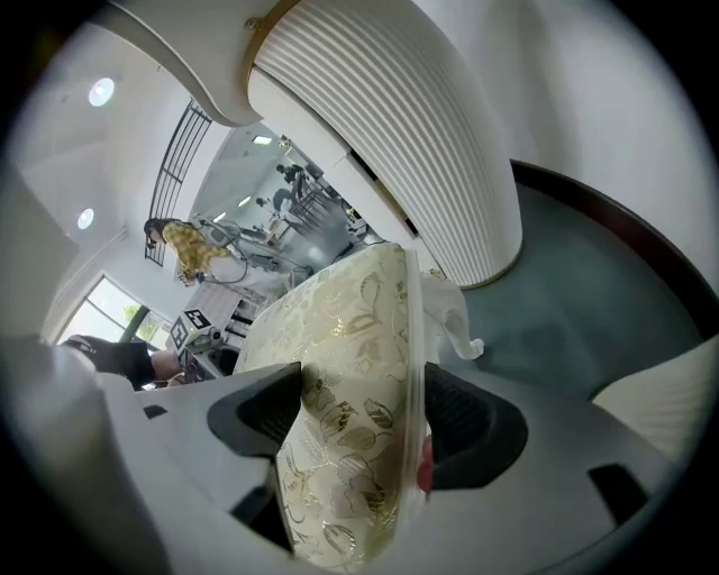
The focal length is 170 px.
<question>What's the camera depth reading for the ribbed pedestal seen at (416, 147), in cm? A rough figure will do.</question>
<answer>21</answer>
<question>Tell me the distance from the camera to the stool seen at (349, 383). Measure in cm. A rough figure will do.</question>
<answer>8</answer>
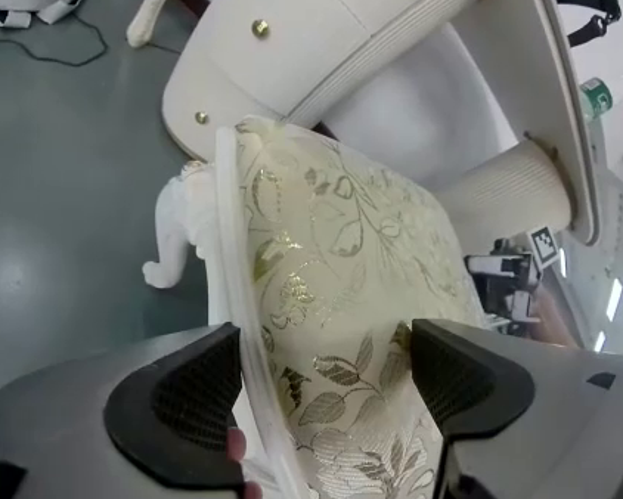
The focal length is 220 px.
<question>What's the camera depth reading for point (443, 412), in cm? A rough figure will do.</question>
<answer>8</answer>
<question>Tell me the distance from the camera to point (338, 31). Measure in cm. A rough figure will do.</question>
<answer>25</answer>
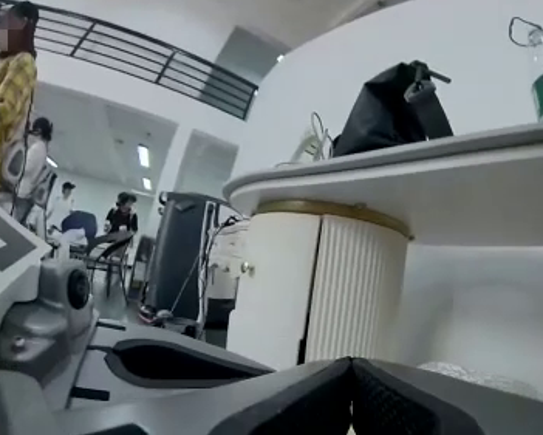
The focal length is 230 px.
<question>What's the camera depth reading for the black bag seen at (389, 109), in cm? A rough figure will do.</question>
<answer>37</answer>
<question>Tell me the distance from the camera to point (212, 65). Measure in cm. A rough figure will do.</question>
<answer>400</answer>
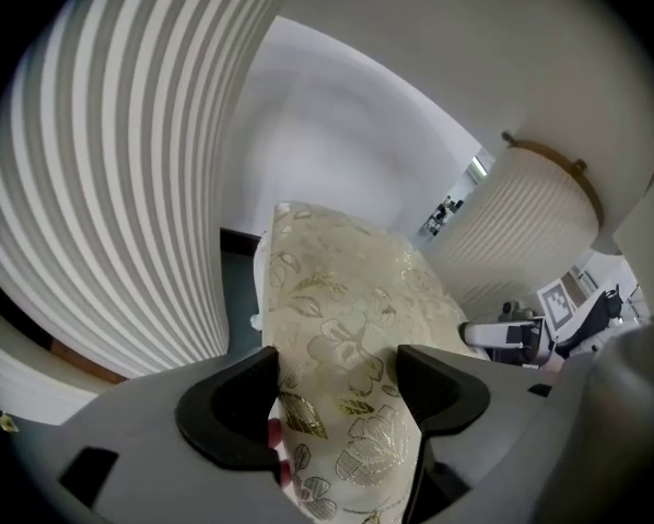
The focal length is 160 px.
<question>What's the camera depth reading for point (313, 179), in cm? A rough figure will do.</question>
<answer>49</answer>
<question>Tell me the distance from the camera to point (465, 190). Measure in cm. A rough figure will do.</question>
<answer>403</answer>
